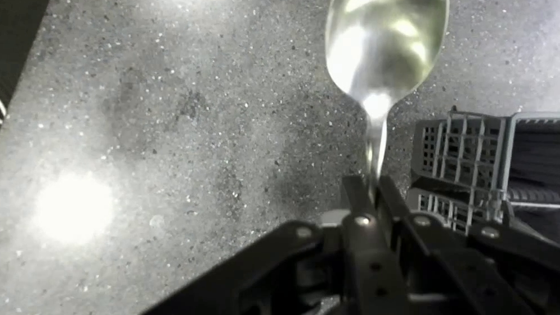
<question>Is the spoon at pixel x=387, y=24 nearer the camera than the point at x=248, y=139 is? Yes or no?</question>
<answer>Yes.</answer>
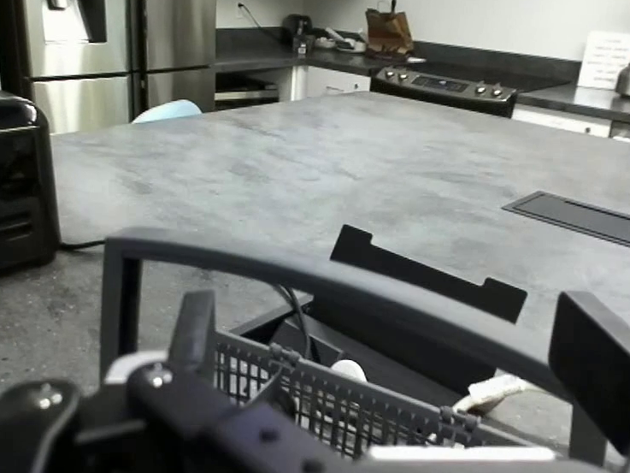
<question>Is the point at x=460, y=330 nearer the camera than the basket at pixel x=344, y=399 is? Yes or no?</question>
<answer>Yes.</answer>
